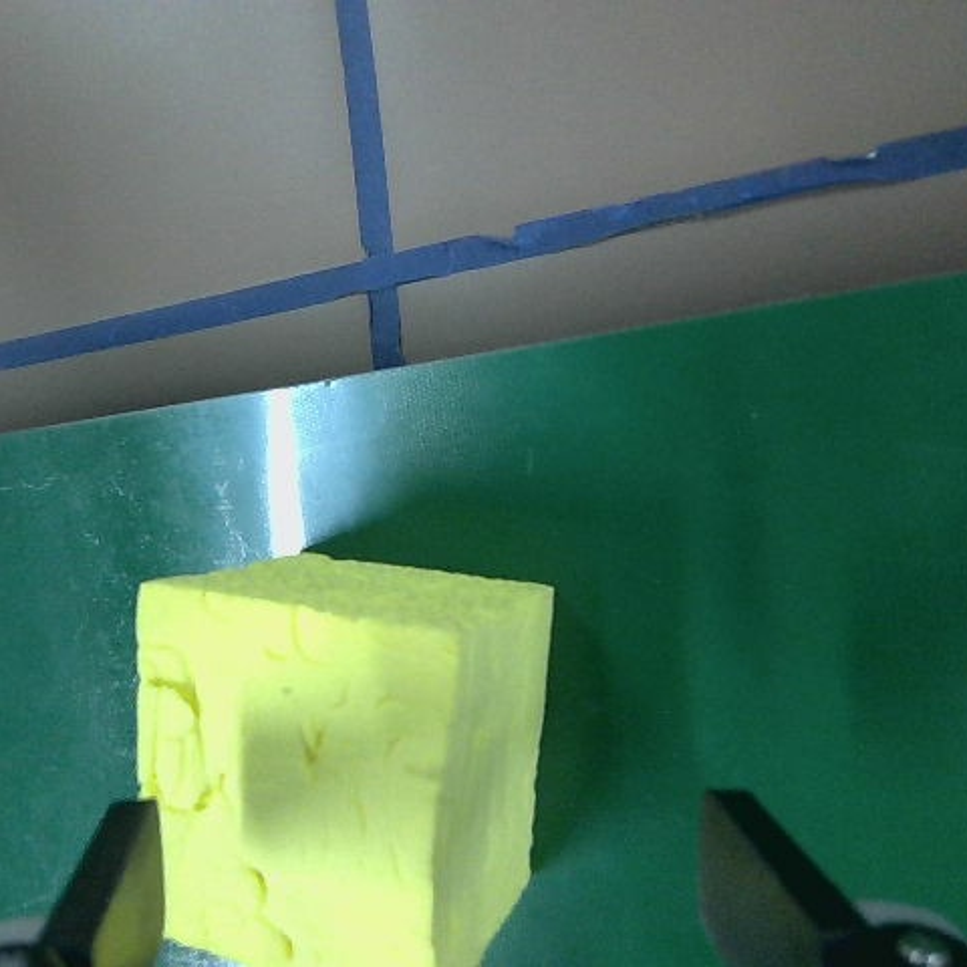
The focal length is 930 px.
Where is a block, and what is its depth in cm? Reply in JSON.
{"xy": [339, 714], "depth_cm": 14.8}
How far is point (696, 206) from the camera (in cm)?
24.0
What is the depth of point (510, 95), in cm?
26.0
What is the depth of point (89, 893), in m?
0.119
